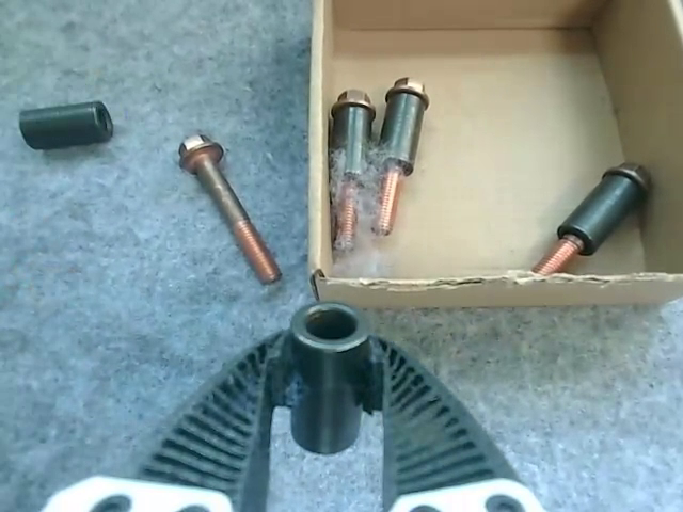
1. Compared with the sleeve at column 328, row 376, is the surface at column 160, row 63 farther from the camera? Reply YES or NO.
YES
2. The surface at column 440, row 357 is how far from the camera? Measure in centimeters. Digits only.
20.0
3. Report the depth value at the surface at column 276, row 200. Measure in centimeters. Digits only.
22.2
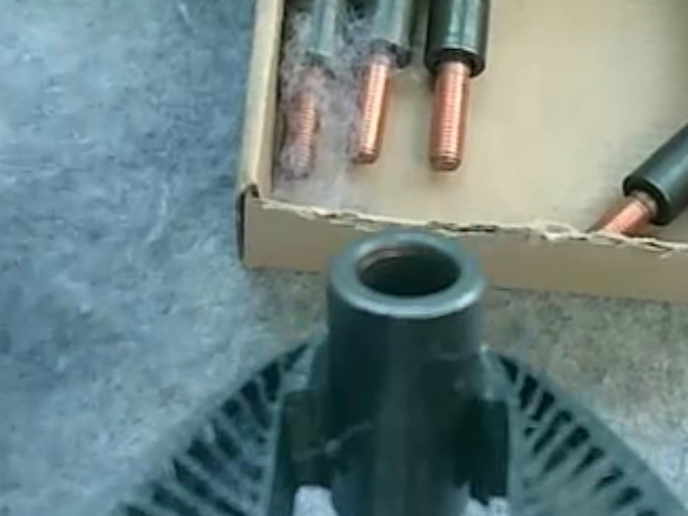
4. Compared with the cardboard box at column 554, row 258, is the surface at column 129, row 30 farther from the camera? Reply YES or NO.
YES
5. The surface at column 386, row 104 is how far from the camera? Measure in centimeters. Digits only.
26.1
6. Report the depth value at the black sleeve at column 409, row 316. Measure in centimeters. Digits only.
10.4
